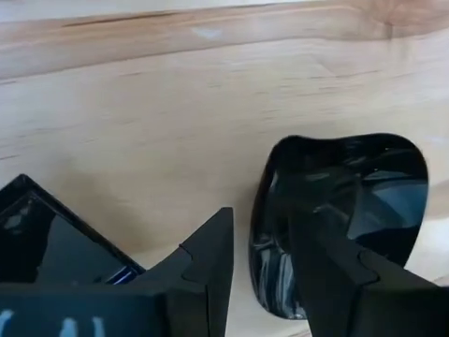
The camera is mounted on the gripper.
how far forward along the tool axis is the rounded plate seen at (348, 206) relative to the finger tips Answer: 0.011 m
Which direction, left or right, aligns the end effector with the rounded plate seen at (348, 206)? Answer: Right
